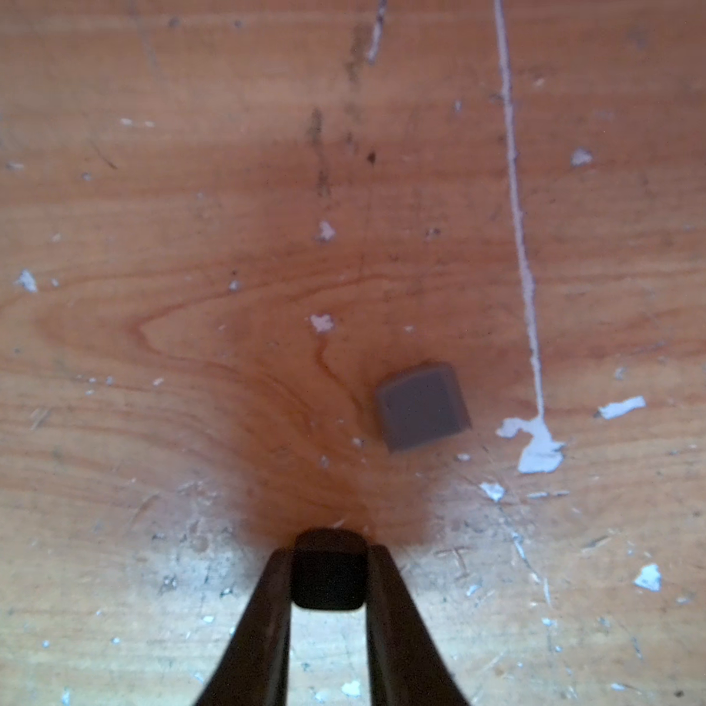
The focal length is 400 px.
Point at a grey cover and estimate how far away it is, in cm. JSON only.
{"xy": [424, 406], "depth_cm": 8.5}
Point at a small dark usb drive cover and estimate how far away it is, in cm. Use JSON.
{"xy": [327, 576], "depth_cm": 9.2}
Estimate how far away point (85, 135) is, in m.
0.083
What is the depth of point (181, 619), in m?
0.102
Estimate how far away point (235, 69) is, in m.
0.081
